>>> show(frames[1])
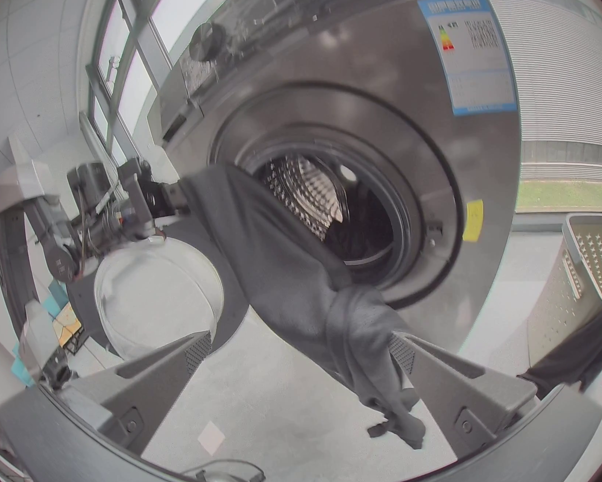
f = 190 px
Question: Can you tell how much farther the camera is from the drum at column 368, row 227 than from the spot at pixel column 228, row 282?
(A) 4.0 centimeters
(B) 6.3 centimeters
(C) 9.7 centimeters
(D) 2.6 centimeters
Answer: (C)

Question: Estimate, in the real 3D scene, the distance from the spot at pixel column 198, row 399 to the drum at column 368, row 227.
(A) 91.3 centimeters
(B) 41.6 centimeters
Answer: (A)

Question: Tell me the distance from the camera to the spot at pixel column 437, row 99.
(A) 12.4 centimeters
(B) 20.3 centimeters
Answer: (A)

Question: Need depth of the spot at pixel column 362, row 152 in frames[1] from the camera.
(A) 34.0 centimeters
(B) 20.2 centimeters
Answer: (B)

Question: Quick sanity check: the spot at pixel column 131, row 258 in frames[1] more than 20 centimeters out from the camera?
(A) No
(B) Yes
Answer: (B)

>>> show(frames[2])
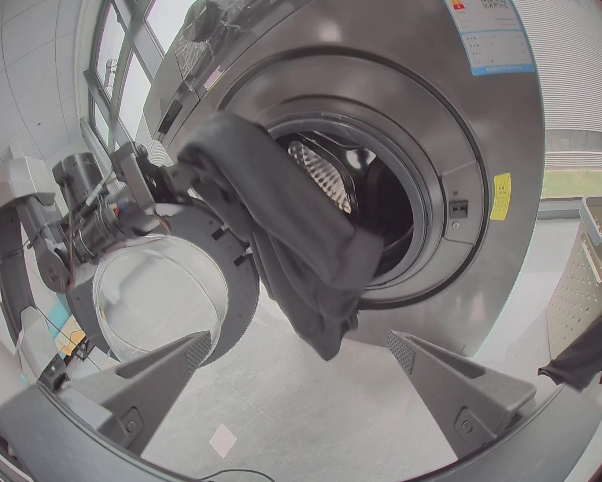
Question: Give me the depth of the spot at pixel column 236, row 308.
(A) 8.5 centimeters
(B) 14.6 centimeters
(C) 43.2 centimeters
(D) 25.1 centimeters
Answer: (C)

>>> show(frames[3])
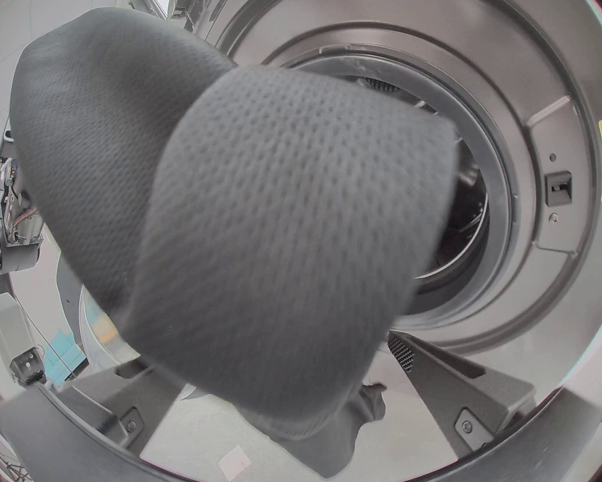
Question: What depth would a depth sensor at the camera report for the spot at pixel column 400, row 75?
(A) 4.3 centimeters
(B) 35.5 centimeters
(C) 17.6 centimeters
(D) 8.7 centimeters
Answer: (D)

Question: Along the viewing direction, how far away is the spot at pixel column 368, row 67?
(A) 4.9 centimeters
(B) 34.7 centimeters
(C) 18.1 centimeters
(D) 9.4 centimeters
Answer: (D)

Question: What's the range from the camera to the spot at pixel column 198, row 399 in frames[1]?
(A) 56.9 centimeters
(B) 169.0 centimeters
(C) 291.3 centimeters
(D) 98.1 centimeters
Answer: (A)

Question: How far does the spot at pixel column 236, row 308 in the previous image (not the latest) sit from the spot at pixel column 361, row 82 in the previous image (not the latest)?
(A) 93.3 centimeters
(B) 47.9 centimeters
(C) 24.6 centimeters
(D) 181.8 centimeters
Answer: (B)

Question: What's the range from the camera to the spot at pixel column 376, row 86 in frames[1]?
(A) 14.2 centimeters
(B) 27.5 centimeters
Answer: (A)

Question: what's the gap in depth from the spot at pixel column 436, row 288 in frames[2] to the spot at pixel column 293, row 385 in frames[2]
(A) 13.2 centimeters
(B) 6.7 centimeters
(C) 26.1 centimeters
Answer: (C)

